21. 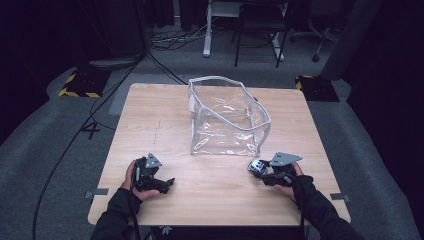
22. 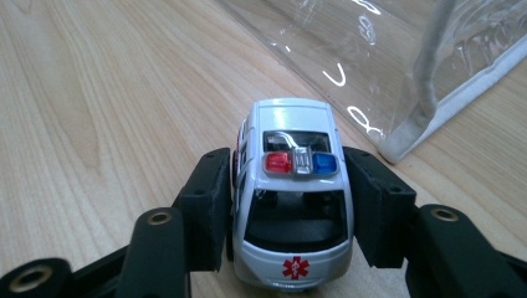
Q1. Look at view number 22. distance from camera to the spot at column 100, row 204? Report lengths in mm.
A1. around 112 millimeters

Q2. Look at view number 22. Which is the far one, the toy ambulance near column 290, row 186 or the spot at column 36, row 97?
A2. the spot at column 36, row 97

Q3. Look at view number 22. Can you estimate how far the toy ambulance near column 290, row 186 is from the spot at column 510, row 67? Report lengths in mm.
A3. around 183 millimeters

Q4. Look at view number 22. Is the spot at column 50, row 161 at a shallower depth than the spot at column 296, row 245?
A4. nope

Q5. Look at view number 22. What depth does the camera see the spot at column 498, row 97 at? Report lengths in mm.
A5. around 157 millimeters

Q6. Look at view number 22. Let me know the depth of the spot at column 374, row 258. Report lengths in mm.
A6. around 70 millimeters

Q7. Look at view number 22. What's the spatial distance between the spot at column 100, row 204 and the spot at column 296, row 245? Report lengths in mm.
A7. around 87 millimeters

